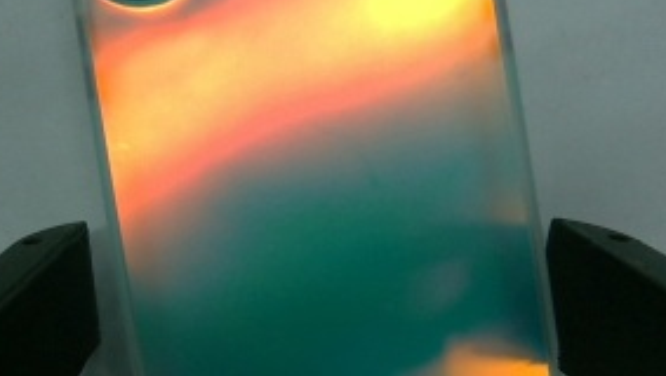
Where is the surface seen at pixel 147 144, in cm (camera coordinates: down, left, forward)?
(-0.8, 3.2, 8.5)

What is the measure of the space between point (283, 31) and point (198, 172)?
1.34 inches

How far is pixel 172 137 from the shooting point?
0.086 m

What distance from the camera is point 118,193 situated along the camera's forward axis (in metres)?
0.085

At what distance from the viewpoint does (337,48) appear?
0.091 metres

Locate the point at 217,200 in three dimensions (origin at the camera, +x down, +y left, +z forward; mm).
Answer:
(2, 20, 86)

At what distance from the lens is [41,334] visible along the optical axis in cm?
6.8

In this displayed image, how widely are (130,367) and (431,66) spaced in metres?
0.076

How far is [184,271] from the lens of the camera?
0.086m

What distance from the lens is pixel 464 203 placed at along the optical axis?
91mm

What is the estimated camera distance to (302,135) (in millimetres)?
89

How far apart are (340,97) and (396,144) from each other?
1.3cm

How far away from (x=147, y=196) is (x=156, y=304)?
1.9 centimetres

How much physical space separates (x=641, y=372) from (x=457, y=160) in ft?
0.132

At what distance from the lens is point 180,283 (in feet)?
0.282

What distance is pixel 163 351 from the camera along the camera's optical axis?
0.087 metres

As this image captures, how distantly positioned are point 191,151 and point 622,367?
73mm

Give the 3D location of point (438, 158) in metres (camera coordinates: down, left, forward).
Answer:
(-0.005, -0.018, 0.091)
